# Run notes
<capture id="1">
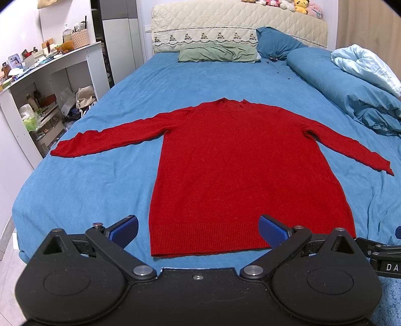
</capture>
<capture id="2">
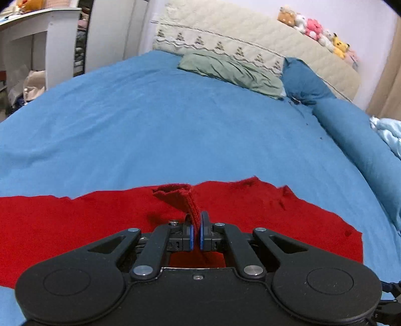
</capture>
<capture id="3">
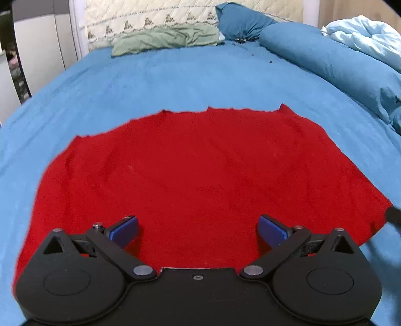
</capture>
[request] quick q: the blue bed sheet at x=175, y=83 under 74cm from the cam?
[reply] Yep.
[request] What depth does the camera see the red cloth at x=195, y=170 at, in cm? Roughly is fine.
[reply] Approximately 22cm.
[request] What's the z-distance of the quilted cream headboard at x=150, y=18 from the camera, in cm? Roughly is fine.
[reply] Close to 94cm.
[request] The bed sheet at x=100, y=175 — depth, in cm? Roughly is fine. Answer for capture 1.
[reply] Close to 42cm.
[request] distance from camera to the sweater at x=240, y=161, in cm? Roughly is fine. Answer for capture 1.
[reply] Maybe 44cm.
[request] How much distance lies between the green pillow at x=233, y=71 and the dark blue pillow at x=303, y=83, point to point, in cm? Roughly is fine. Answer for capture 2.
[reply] ~58cm
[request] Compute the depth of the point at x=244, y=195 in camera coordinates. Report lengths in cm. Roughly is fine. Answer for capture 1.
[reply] Roughly 37cm.
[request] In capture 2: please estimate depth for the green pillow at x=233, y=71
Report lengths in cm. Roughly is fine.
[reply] It's about 90cm away.
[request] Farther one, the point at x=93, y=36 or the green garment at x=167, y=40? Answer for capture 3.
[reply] The point at x=93, y=36 sits farther back.
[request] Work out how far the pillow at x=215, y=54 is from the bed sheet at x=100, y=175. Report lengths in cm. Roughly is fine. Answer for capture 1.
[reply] 125cm
